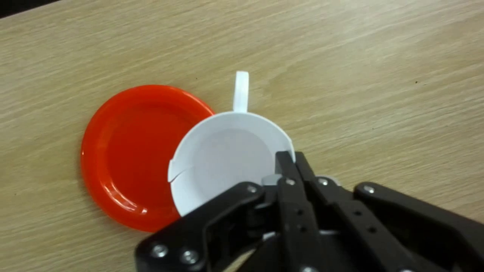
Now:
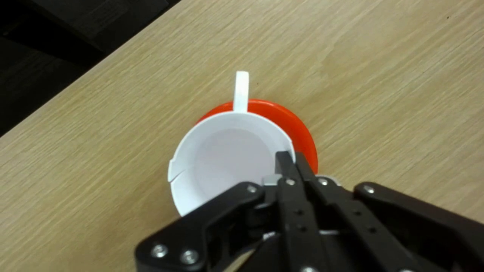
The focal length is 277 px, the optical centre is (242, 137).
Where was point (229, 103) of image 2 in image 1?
[157, 86]
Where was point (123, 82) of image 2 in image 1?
[64, 30]
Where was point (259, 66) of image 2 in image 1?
[204, 62]
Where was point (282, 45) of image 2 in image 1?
[234, 49]
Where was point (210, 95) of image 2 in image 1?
[145, 73]
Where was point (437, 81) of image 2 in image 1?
[386, 143]
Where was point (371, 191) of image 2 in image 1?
on the gripper
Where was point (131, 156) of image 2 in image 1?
[45, 104]
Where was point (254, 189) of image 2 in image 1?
on the gripper
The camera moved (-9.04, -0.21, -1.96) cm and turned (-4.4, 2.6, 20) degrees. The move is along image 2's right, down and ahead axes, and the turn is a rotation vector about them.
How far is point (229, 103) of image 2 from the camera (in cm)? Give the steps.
In image 1: (157, 86)
Lens distortion: small
Corrected for the turn = (157, 86) rotated by (4.4, -2.6, -20) degrees = (126, 99)
Shift in x = 126 − 229 = -103 px
Pixels from centre = 126 − 242 = -116 px
Depth = (focal length × move right − pixels from centre × move ahead) ÷ shift = (277 × (-9.04) − (-116) × (-1.96)) ÷ (-103) = (-2504.08 − 227.36) ÷ (-103) = -2731.44 ÷ (-103) = 26.5 cm
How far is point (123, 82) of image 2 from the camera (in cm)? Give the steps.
In image 1: (64, 30)
Lens distortion: small
Corrected for the turn = (64, 30) rotated by (4.4, -2.6, -20) degrees = (10, 76)
Shift in x = 10 − 123 = -113 px
Pixels from centre = 10 − 242 = -232 px
Depth = (focal length × move right − pixels from centre × move ahead) ÷ shift = (277 × (-9.04) − (-232) × (-1.96)) ÷ (-113) = (-2504.08 − 454.72) ÷ (-113) = -2958.8 ÷ (-113) = 26.2 cm
